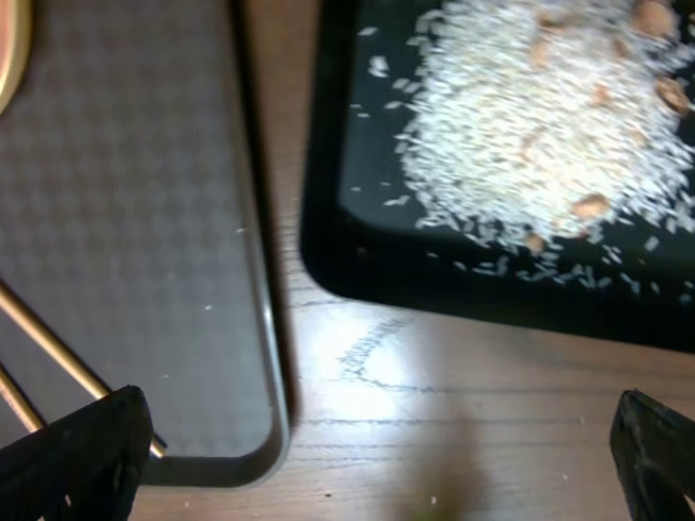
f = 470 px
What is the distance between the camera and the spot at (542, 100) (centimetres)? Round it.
approximately 21 cm
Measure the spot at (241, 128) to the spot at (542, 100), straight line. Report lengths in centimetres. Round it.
approximately 15 cm
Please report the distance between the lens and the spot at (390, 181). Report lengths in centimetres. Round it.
approximately 24 cm
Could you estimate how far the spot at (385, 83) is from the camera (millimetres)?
approximately 226 mm
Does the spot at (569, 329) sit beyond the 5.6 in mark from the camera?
yep
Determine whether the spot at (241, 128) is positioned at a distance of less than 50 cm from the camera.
yep
